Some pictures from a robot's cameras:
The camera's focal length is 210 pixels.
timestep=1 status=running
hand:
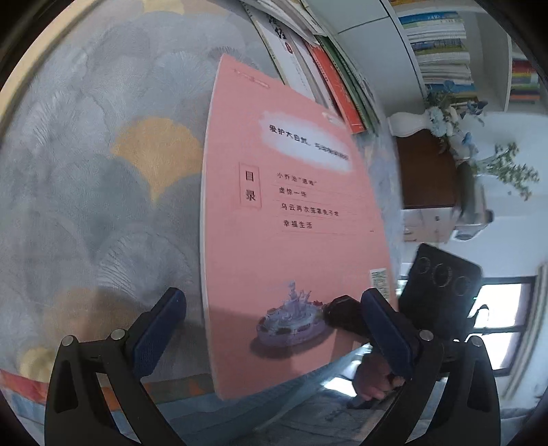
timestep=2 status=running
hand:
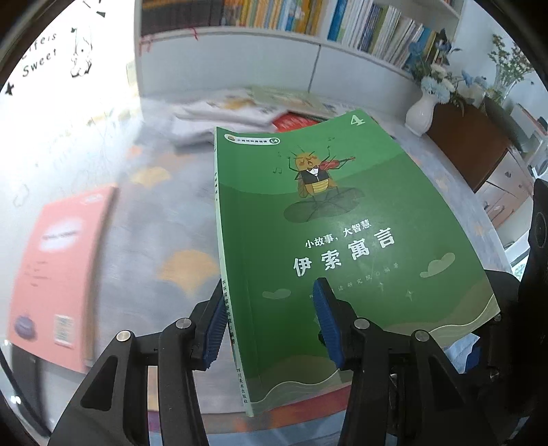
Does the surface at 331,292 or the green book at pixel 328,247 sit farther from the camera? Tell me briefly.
Looks like the green book at pixel 328,247.

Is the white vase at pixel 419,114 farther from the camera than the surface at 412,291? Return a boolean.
true

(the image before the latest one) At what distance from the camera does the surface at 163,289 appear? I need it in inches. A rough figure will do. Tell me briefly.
Approximately 4 inches.

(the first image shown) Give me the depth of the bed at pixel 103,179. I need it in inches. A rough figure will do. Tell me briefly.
About 3 inches from the camera.

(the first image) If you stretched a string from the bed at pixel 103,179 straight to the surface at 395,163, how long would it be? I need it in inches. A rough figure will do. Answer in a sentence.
They're about 29 inches apart.

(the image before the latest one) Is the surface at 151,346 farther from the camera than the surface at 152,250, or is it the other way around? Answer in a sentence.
The farther one is the surface at 152,250.

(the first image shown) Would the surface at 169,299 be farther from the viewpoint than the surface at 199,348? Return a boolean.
false

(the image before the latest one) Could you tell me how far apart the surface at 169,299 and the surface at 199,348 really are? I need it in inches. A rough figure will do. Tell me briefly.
2 inches or so.

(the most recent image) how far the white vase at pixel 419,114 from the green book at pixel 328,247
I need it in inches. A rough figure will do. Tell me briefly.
Somewhere around 28 inches.

